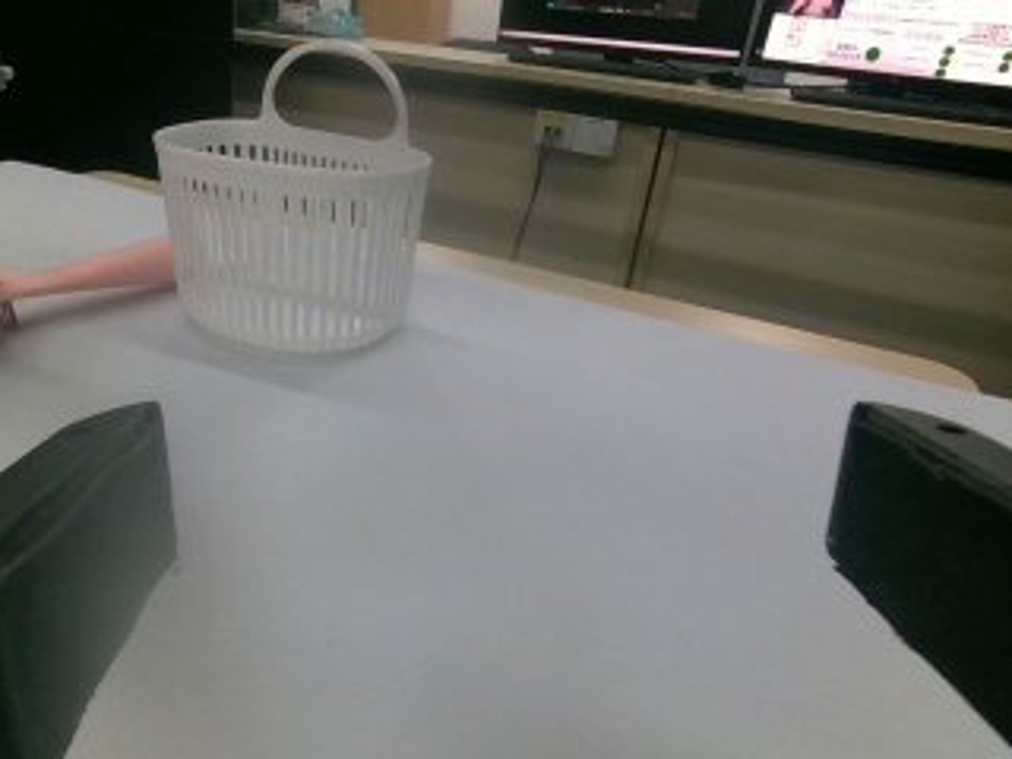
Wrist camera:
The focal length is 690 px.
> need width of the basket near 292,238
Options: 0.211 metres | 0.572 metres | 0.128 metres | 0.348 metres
0.128 metres
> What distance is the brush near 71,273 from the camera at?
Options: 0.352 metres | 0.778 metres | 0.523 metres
0.352 metres
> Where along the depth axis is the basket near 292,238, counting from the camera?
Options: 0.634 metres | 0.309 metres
0.309 metres
